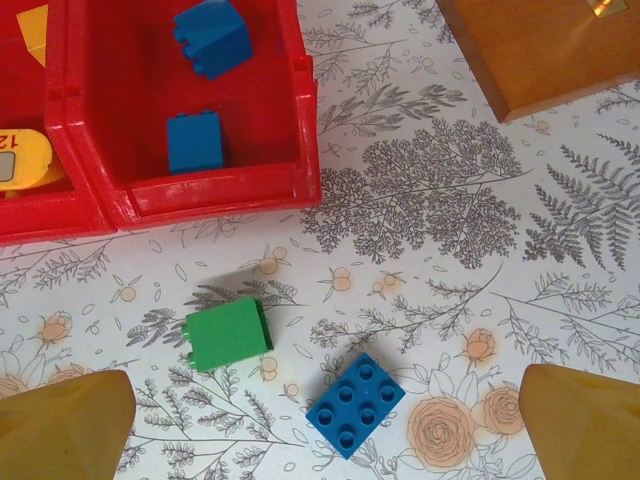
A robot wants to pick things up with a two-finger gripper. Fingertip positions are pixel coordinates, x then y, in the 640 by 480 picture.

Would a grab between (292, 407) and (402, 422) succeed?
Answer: Yes

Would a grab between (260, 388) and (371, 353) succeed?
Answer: No

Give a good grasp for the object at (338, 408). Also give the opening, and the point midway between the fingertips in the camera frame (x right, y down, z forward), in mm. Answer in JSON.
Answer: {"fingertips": [[319, 365], [389, 436]], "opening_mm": 55, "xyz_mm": [18, 93, 225]}

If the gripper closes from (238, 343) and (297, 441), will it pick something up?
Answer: No

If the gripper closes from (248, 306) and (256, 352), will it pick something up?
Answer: No

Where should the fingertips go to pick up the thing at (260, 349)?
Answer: [[221, 292], [242, 381]]

